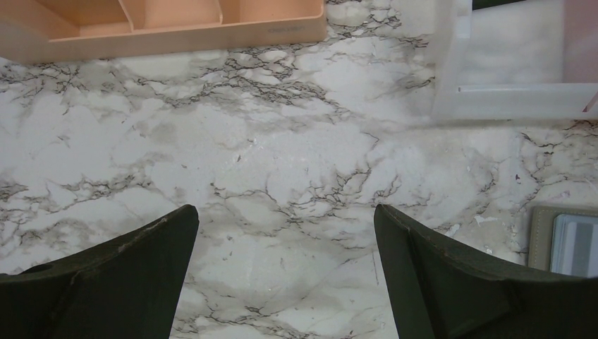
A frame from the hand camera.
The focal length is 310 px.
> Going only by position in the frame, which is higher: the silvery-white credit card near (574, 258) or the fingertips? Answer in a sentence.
The fingertips are higher in the frame.
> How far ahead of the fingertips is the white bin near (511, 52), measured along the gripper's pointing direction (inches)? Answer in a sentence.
To be level with the white bin near (511, 52), the gripper must still advance 6.1 inches.
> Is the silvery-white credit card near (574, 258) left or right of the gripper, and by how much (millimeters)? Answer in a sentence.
For the fingers to line up with the silvery-white credit card near (574, 258), the hand should shift 213 millimeters right.
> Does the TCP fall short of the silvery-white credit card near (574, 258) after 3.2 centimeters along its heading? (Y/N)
N
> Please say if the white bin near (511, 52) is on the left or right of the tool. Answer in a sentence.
In this image, the white bin near (511, 52) sits on the gripper's right.
